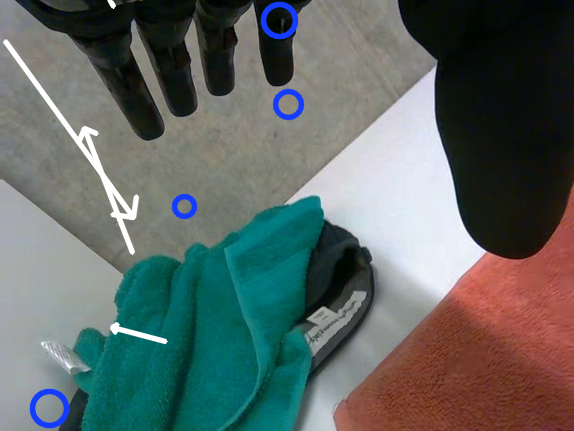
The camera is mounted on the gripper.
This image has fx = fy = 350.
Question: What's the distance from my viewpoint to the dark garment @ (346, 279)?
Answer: 31 cm

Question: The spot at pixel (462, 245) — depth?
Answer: 26 cm

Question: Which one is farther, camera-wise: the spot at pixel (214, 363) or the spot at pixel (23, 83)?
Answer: the spot at pixel (23, 83)

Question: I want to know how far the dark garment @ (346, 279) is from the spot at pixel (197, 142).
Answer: 38 cm

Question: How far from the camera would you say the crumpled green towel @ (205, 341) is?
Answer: 30 cm

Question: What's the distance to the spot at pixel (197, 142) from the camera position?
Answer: 58 cm

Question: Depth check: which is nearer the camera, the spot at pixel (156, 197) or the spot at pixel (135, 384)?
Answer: the spot at pixel (135, 384)

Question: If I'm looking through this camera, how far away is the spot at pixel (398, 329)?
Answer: 25 cm

